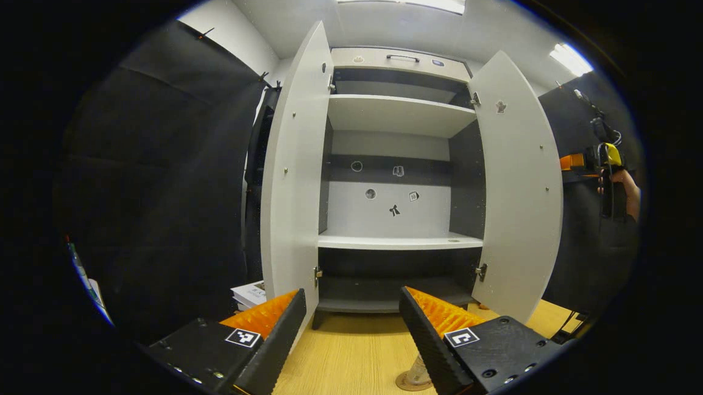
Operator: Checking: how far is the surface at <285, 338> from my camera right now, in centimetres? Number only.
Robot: 8.3
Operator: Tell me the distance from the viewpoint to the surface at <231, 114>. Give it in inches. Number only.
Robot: 30.5
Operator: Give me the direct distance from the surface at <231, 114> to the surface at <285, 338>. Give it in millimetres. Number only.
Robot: 1070
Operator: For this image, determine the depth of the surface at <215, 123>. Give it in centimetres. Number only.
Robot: 68.4
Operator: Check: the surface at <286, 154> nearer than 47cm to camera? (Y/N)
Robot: Y.
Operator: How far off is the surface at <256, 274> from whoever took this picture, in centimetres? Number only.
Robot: 88.2
